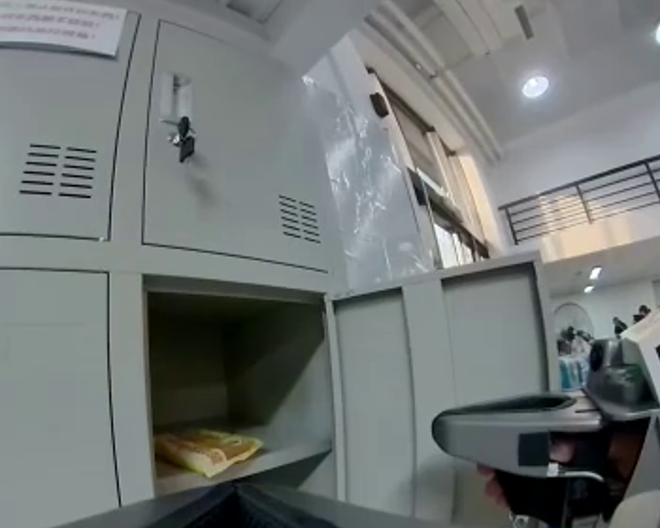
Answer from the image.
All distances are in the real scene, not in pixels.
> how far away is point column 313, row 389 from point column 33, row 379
I'd say 15.0 inches.
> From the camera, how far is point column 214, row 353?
The camera is 24.4 inches from point column 214, row 353.
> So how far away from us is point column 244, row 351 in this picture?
Looks like 23.1 inches.
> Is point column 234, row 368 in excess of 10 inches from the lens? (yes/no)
Yes
